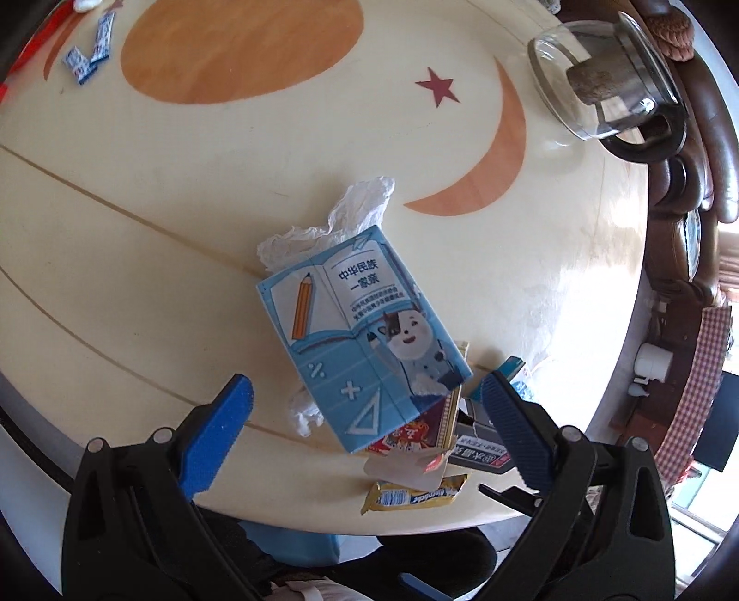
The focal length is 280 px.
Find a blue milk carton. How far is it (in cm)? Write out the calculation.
Pixel: (365, 341)
Edges: (313, 256), (413, 418)
Apparent span = √((413 - 313)² + (418 - 256)²) = 190 px
Physical span ≈ 8.0 cm
Depth = focal length × physical span / apparent span = 280 × 8.0 / 190 = 11.8 cm
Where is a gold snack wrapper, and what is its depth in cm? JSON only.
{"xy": [383, 497], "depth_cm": 18.6}
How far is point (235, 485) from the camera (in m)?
0.172
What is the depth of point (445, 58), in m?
0.171
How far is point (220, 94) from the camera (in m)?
0.131
